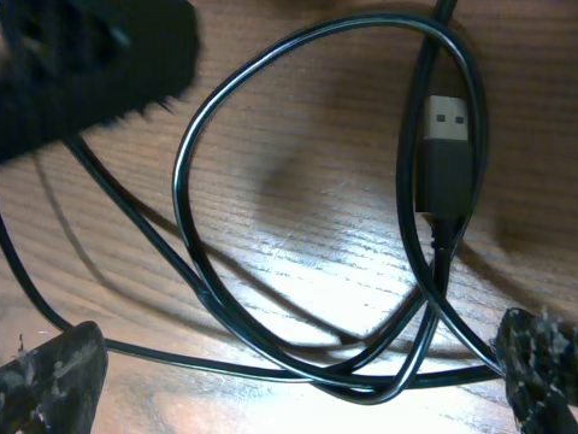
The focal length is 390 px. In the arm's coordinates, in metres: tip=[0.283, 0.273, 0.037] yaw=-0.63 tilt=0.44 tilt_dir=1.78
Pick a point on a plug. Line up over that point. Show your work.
Plug: pixel (444, 152)
Going straight down, the gripper lands at: (334, 296)
Error right in the image ≈ 0.033 m
Error up in the image ≈ 0.050 m
Image right, in the arm's axes = (cos(yaw), sin(yaw)) = (cos(-0.63), sin(-0.63)) = (0.808, -0.589)
Image up, in the arm's axes = (-sin(yaw), cos(yaw)) = (0.589, 0.808)
Move = error right × image right + error up × image up = 0.033 × (0.808, -0.589) + 0.050 × (0.589, 0.808) = (0.056, 0.021) m
Goal = tip + move = (0.283, 0.273) + (0.056, 0.021) = (0.339, 0.294) m
Distance to move = √(0.056² + 0.021²) = 0.060 m
Lined up before the move (within 0.02 m)? 0.060 ≥ 0.02, so no
